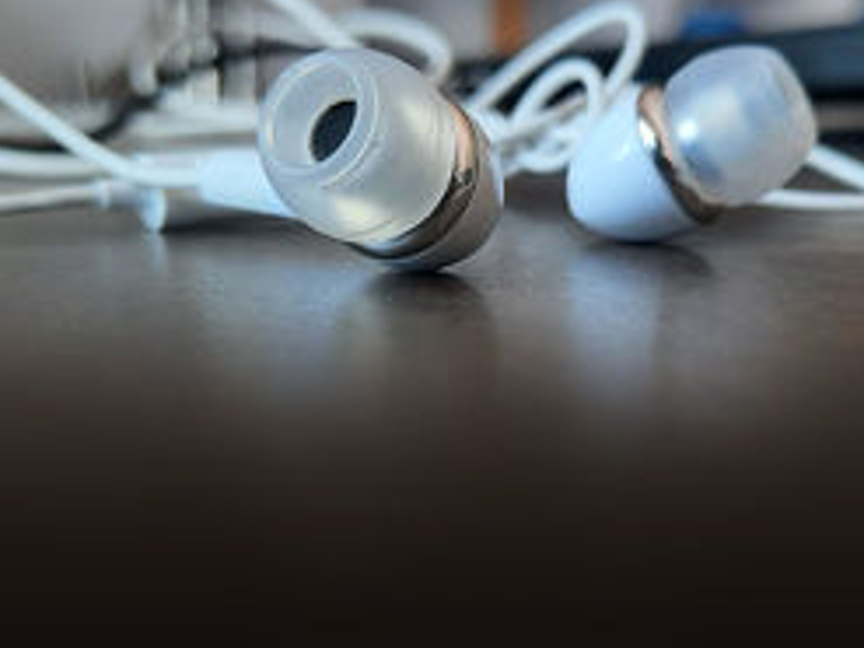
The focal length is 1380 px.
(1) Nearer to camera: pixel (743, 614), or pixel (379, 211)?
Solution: pixel (743, 614)
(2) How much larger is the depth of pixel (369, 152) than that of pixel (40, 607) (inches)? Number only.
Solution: 1.6
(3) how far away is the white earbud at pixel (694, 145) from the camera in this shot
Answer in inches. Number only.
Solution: 4.4
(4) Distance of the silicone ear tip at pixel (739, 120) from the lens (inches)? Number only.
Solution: 4.3
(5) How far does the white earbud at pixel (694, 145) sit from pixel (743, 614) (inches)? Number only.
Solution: 2.5
